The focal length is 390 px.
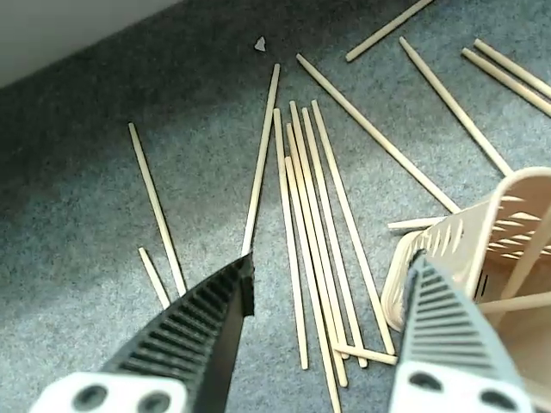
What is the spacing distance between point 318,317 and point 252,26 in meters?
0.242

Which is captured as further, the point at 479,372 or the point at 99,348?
the point at 99,348

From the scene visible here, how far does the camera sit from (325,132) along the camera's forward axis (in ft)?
0.985

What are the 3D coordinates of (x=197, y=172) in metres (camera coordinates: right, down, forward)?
(-0.062, -0.027, 0.310)

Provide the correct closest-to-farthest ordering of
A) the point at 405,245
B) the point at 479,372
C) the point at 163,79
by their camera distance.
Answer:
the point at 479,372, the point at 405,245, the point at 163,79

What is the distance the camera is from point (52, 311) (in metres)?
0.302

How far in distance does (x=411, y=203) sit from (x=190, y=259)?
17.1 centimetres

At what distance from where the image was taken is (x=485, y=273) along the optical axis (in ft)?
0.885

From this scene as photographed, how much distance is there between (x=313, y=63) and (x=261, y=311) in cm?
20.1

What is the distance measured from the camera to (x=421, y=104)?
302mm

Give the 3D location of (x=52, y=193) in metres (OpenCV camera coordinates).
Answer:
(-0.183, -0.011, 0.320)

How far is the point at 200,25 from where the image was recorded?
1.098ft

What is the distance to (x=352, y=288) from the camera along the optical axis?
0.281 meters

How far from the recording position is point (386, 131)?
30.1 centimetres

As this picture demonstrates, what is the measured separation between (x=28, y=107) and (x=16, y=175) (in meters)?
0.061

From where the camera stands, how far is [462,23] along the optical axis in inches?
12.21

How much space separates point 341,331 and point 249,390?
77mm

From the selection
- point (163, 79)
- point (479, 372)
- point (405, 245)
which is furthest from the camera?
point (163, 79)

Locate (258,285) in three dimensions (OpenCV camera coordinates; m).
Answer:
(-0.013, 0.059, 0.288)

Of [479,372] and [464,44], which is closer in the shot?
[479,372]

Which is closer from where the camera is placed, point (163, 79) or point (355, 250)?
point (355, 250)

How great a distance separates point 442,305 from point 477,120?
0.791 feet

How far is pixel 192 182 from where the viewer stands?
30.9 centimetres
